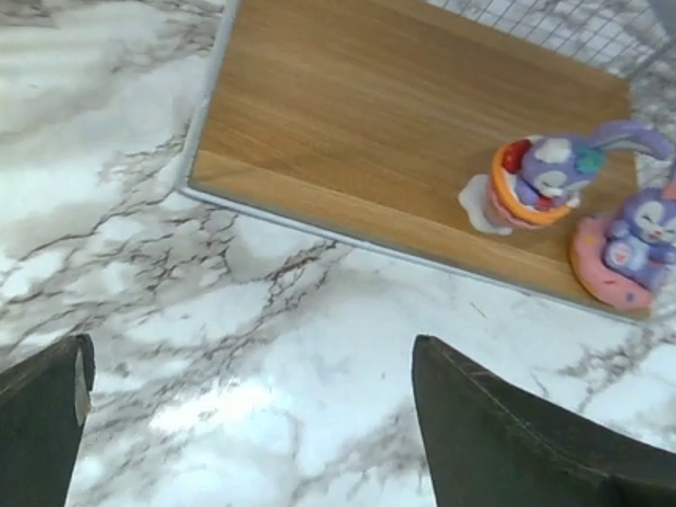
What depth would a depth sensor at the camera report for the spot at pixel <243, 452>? about 284 millimeters
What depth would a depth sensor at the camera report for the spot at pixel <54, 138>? about 309 millimeters
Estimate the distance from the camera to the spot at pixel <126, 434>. about 267 millimeters
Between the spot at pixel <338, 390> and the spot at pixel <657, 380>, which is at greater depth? the spot at pixel <657, 380>
